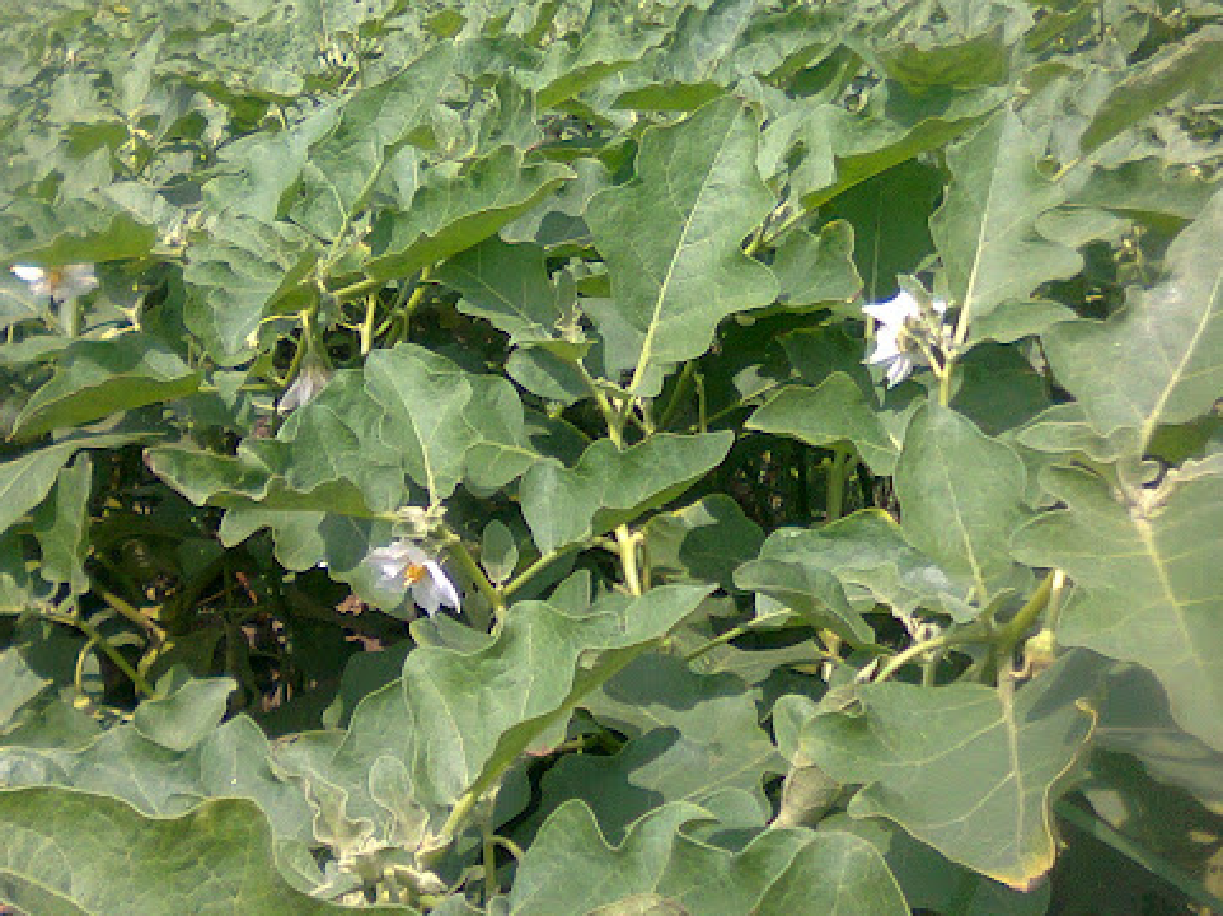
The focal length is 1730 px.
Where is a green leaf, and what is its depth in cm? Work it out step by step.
Location: (525, 683)
Edges: (415, 746), (705, 589)
Span in pixels = sqrt((705 - 415)^2 + (746 - 589)^2) = 330 px
Actual span: about 15.2 cm
Depth = focal length * actual span / span in pixels = 1730 * 15.2 / 330 = 79.7 cm
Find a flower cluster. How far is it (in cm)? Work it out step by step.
Location: (908, 334)
Edges: (881, 365), (942, 298)
Span in pixels = sqrt((942 - 881)^2 + (365 - 298)^2) = 91 px
Actual span: about 5.2 cm
Depth = focal length * actual span / span in pixels = 1730 * 5.2 / 91 = 98.9 cm
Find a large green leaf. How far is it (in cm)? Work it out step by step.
Location: (687, 232)
Edges: (642, 382), (715, 103)
Span in pixels = sqrt((715 - 642)^2 + (382 - 103)^2) = 288 px
Actual span: about 17.2 cm
Depth = focal length * actual span / span in pixels = 1730 * 17.2 / 288 = 103.3 cm
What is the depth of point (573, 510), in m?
0.940
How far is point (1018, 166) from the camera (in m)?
0.980
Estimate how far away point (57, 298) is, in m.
1.229
